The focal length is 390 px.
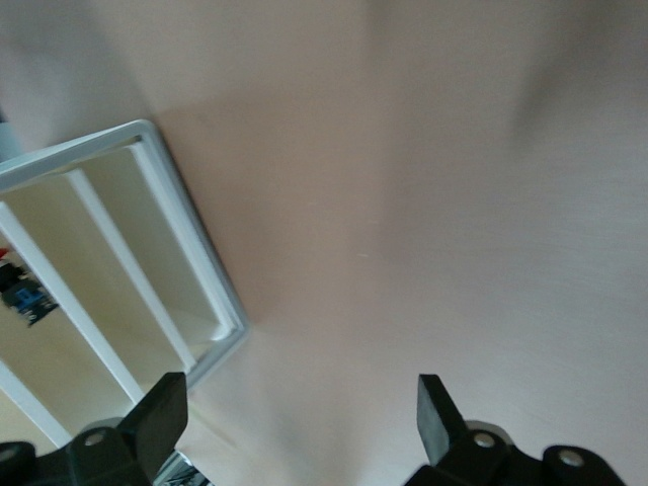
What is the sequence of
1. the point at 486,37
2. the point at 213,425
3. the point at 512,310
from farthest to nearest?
the point at 213,425, the point at 512,310, the point at 486,37

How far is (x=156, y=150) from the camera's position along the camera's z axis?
0.399 m

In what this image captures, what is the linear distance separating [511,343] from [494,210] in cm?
10.6

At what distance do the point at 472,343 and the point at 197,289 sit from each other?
1.105 ft

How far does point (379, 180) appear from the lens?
0.893ft

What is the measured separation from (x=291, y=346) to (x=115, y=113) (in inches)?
13.11

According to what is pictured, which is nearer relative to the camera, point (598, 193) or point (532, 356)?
point (598, 193)

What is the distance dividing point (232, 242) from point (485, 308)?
27.0cm

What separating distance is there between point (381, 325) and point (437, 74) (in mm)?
217

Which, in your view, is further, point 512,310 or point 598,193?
point 512,310

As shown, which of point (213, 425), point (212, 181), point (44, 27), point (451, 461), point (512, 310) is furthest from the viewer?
point (213, 425)

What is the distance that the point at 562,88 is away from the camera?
183 millimetres

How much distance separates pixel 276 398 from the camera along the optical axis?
589 millimetres

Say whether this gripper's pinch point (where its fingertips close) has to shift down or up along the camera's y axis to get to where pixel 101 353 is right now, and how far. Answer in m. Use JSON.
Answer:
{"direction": "down", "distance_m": 0.036}

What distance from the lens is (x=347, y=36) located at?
0.231m

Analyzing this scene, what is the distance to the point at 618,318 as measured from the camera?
0.223m

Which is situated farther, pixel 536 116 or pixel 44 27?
pixel 44 27

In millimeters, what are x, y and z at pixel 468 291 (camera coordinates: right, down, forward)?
(99, 31, 276)

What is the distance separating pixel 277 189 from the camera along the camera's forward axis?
340 millimetres

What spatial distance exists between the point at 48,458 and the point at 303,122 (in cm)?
24.0

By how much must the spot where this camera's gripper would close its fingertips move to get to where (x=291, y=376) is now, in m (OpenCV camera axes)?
(-0.038, 0.108, 0.355)

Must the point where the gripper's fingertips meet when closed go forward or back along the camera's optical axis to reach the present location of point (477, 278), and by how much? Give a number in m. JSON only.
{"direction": "forward", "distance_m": 0.102}

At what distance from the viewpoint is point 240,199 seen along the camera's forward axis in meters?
0.380

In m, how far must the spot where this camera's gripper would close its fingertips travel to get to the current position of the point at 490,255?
0.155

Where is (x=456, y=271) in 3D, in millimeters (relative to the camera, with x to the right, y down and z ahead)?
(90, 17, 274)

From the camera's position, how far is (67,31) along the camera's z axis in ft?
1.329

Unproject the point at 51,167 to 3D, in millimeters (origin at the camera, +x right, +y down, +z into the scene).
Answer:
(-230, -67, 324)
